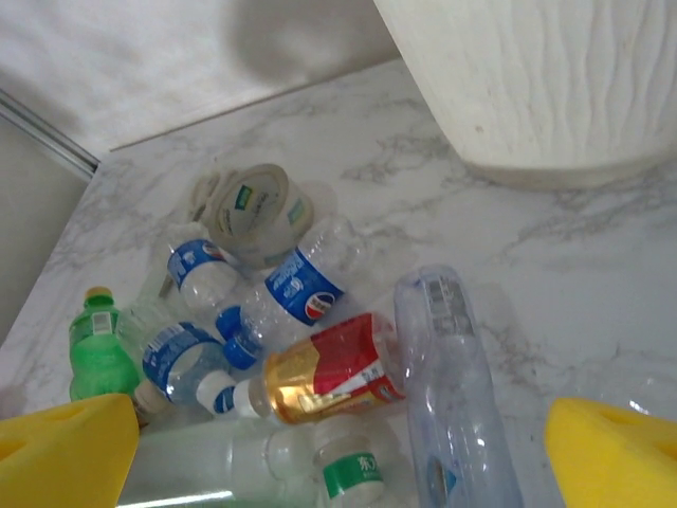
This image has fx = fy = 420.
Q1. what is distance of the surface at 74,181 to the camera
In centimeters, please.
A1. About 81.5 cm from the camera.

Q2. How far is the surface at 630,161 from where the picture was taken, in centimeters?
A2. It's 28.2 cm away.

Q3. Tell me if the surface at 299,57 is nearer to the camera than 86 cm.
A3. yes

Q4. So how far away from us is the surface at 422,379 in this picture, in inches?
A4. Roughly 9.9 in.

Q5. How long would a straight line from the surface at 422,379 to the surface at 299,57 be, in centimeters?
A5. Best guess: 44.6 cm.

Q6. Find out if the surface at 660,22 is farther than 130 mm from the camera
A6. yes

